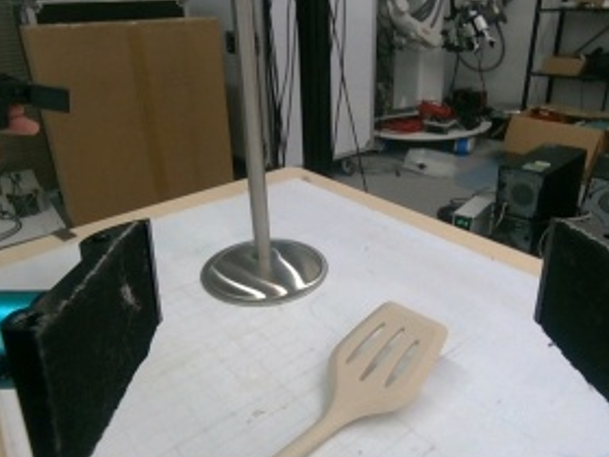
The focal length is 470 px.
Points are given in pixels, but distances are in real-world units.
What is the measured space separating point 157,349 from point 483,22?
314.3 cm

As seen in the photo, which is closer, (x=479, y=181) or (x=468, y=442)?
(x=468, y=442)

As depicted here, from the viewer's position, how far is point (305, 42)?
1483mm

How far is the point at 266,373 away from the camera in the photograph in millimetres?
404

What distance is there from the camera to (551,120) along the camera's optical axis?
2.683 m

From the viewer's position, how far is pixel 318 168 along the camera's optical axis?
1.688 meters

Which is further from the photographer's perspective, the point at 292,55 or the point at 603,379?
the point at 292,55

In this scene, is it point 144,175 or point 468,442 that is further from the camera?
point 144,175

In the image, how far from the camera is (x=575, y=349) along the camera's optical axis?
84 mm

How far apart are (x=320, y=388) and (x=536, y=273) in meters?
0.296

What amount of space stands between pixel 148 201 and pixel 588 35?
284.5 cm

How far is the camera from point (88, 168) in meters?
1.915

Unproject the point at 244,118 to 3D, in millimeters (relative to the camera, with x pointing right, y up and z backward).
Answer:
(-61, 111, -477)

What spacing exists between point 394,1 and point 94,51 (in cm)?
177.7

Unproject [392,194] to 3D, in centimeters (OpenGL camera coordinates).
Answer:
(46.5, 17.9, -251.3)

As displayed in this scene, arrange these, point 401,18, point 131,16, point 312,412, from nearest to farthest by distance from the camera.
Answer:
point 312,412, point 131,16, point 401,18

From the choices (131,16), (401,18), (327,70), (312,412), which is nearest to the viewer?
(312,412)

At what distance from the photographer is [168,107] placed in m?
2.021

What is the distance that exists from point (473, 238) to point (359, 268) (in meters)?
0.166

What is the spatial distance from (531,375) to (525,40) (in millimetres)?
3408

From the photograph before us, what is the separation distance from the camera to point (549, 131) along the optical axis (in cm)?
248.5

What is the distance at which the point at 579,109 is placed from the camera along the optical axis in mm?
2905

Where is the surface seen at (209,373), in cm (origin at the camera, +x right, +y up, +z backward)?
(-8.2, -12.5, -40.7)
